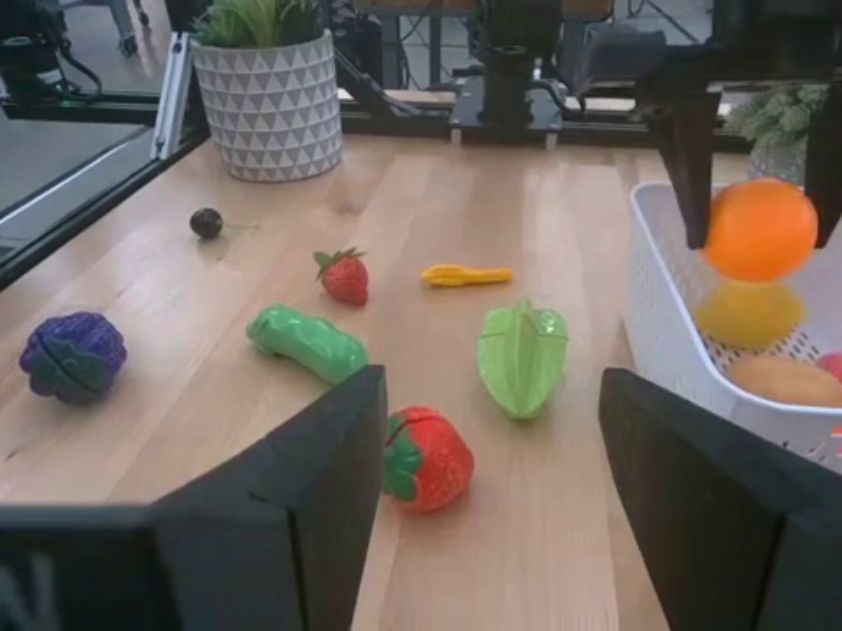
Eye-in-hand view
Q: Would the camera flash's light be stronger by the time it reached the large strawberry at pixel (x=425, y=458) than at the tiny dark fruit at pixel (x=206, y=223)?
A: yes
Q: If the image's left-right axis were kept as is, which side of the tiny dark fruit at pixel (x=206, y=223) would the large strawberry at pixel (x=425, y=458) be on: right or left?
A: right
Q: To tow the green star fruit at pixel (x=525, y=356) farther from the tiny dark fruit at pixel (x=206, y=223), which way should the robot drag it, right or left?
A: right
Q: If a banner gradually covered the image from the bottom up, which of the small strawberry at pixel (x=342, y=276) or the large strawberry at pixel (x=425, y=458) would be hidden first?
A: the large strawberry
Q: If a grayscale depth render shows close things white and distant things black, which would be whiter, the tiny dark fruit at pixel (x=206, y=223) or the large strawberry at pixel (x=425, y=458)?
A: the large strawberry
Q: If I tell a helper to swap the small strawberry at pixel (x=342, y=276) with the green star fruit at pixel (x=525, y=356), in which direction would they carry the green star fruit at pixel (x=525, y=356) across the image, right or left?
A: left
